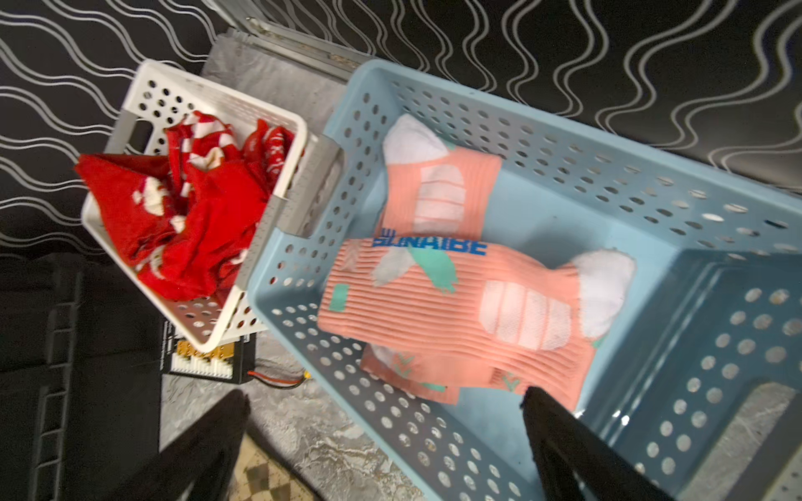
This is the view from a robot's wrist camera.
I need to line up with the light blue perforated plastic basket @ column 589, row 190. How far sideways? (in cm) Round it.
right 14
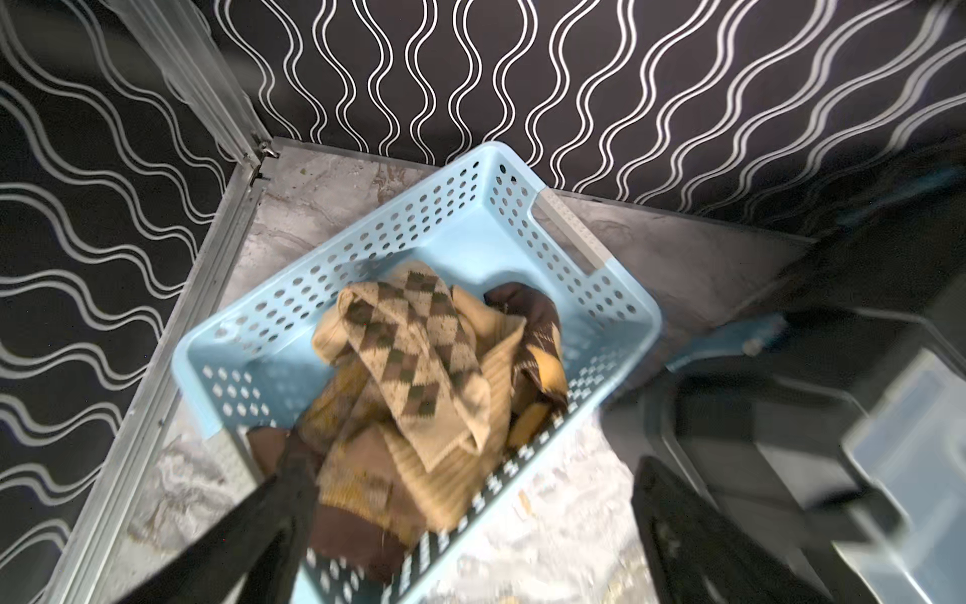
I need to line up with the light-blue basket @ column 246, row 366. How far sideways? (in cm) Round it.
left 19
